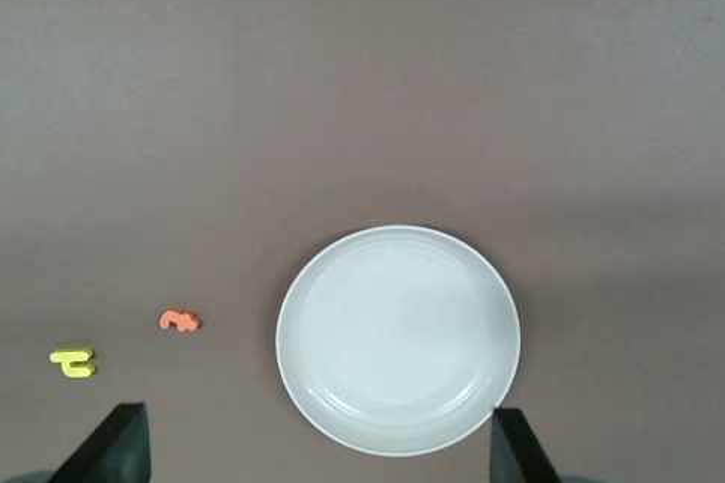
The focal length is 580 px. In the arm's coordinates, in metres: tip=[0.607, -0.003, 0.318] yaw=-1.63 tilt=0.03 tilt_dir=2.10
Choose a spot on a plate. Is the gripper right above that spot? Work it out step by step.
Plate: at (397, 330)
Where the gripper would land: (354, 233)
Offset right in the picture ≈ 0.034 m
Offset up in the picture ≈ -0.085 m
Picture right, in the arm's axes = (cos(yaw), sin(yaw)) = (cos(-1.63), sin(-1.63)) = (-0.059, -0.998)
Picture up, in the arm's axes = (-sin(yaw), cos(yaw)) = (0.998, -0.059)
Move = offset right × picture right + offset up × picture up = 0.034 × (-0.059, -0.998) + (-0.085) × (0.998, -0.059) = (-0.087, -0.029) m
Target = tip + move = (0.607, -0.003) + (-0.087, -0.029) = (0.520, -0.032) m
Length of the move = √((-0.087)² + (-0.029)²) = 0.092 m
Lined up (within 0.02 m)? 0.092 ≥ 0.02, so no
